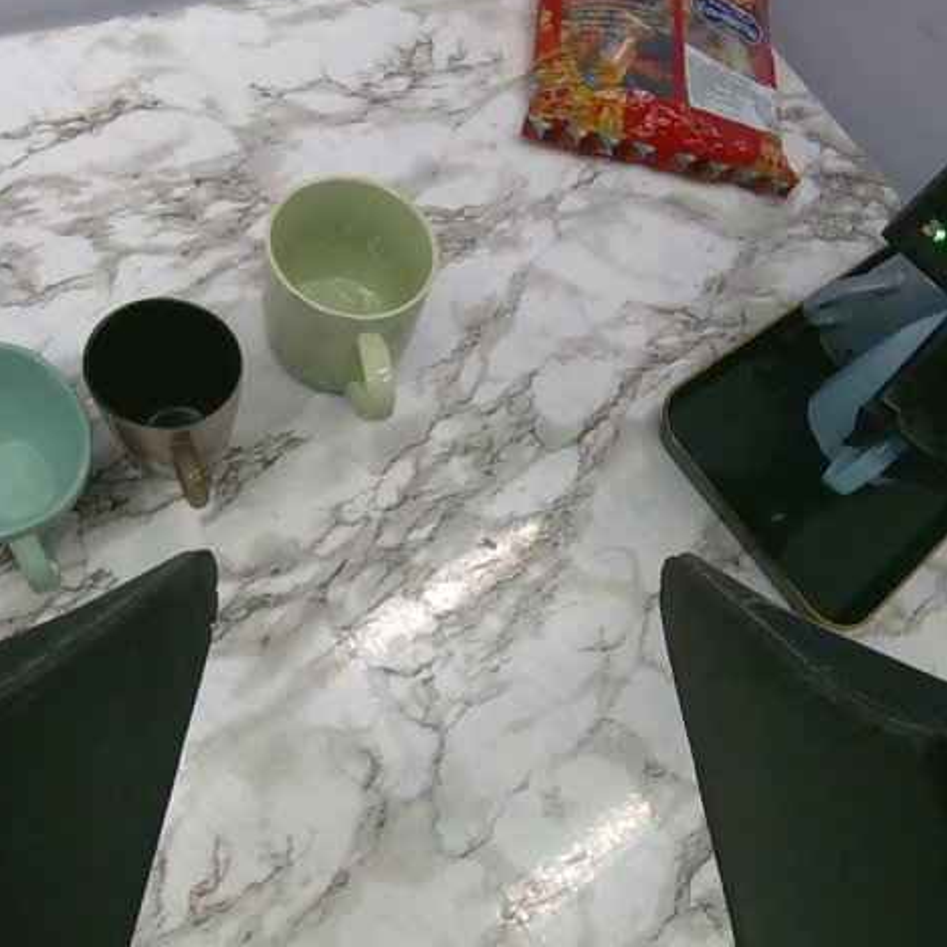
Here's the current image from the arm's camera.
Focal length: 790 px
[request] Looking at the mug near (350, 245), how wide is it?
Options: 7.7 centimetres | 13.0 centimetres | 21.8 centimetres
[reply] 7.7 centimetres
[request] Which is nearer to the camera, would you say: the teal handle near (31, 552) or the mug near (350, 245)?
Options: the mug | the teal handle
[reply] the teal handle
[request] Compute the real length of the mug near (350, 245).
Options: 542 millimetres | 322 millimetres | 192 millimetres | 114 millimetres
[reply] 114 millimetres
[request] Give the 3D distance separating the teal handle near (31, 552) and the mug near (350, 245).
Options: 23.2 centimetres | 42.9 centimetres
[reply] 23.2 centimetres
